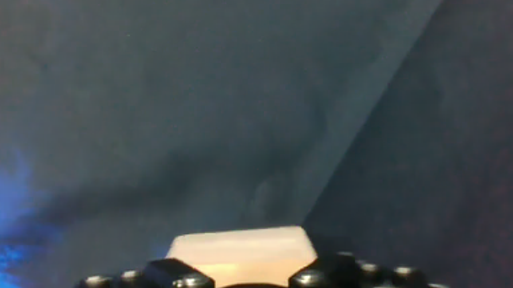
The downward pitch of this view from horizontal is 85 degrees.
